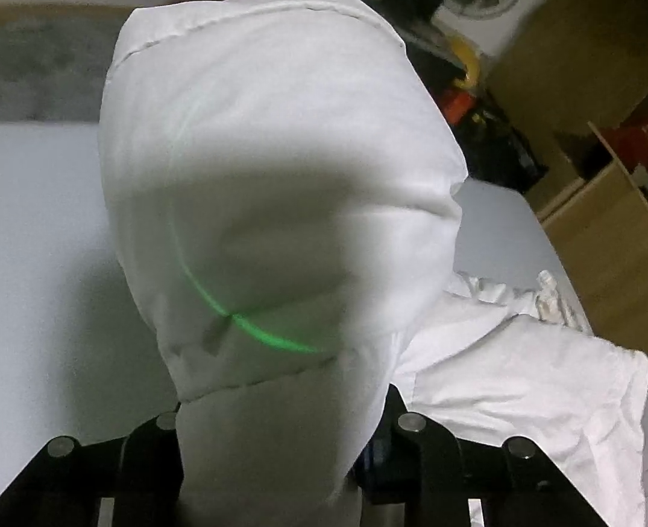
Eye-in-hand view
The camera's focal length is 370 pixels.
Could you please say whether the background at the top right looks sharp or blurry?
Somewhat blurry
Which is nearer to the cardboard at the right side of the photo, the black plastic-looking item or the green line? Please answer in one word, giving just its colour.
Black
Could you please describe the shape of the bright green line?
A curved arc
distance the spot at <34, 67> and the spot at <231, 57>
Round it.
47 inches
